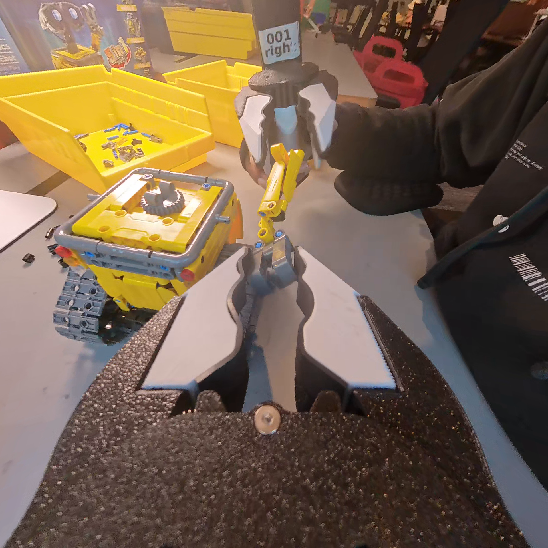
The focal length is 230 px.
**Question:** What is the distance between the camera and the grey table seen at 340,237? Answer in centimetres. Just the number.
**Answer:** 32.7

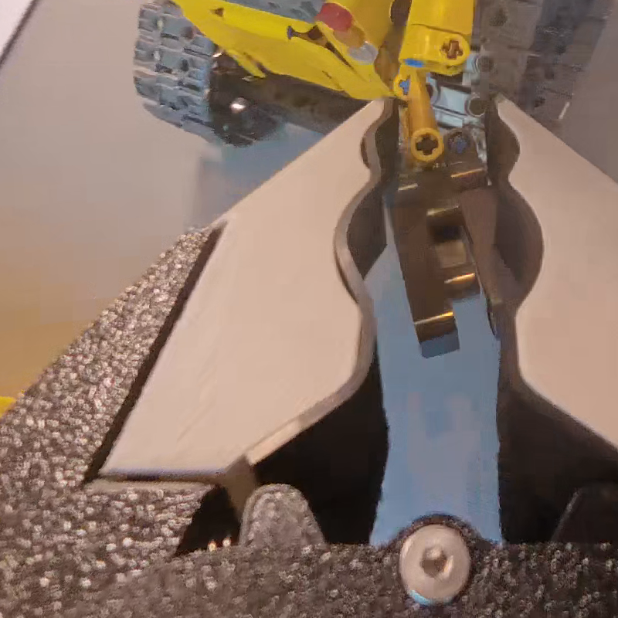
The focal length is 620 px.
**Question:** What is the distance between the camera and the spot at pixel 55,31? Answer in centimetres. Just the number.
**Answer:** 33.8

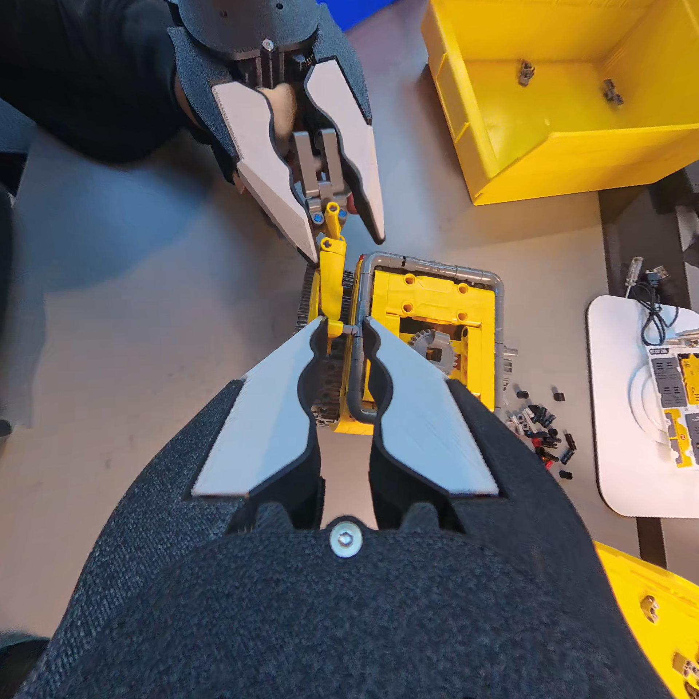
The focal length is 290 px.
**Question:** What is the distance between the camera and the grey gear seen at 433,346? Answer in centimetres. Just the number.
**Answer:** 15.7

